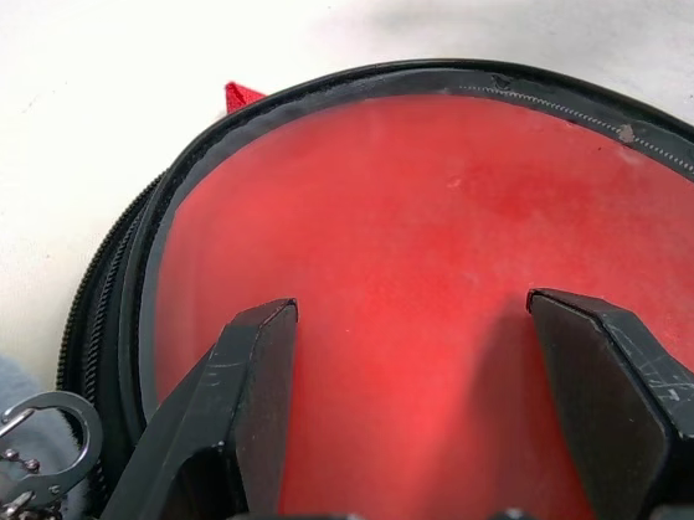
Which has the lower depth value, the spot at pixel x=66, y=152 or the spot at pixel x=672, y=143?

the spot at pixel x=672, y=143

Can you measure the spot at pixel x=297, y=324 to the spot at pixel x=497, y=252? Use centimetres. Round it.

roughly 5 cm

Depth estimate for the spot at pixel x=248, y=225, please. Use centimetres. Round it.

roughly 13 cm

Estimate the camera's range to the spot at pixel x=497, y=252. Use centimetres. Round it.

roughly 12 cm

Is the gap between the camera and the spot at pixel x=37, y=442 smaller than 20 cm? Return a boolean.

true

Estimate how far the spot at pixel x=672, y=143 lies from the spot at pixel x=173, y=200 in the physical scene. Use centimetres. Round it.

roughly 14 cm

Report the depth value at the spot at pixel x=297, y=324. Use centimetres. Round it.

roughly 11 cm

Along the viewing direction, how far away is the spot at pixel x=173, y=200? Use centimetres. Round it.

roughly 13 cm

